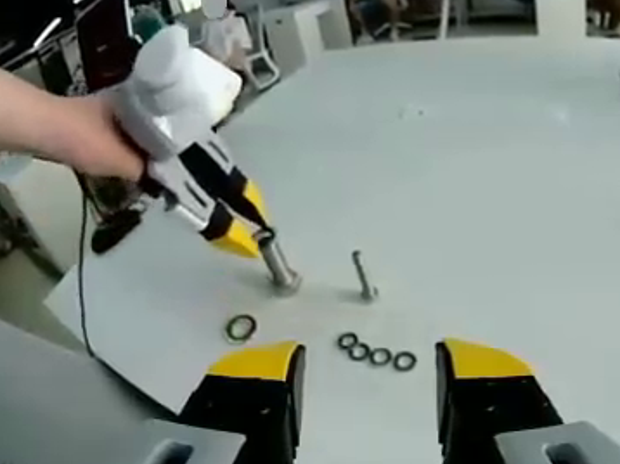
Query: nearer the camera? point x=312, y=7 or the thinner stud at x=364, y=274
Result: the thinner stud at x=364, y=274
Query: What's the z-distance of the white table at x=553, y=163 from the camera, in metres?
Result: 0.403 metres
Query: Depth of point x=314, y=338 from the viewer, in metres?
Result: 0.329 metres
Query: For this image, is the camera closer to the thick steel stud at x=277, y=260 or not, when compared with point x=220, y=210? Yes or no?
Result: no
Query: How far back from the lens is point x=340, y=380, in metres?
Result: 0.289 metres
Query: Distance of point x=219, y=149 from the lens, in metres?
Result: 0.318 metres
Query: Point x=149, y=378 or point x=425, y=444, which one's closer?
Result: point x=425, y=444
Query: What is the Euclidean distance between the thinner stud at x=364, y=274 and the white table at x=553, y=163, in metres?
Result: 0.307 metres
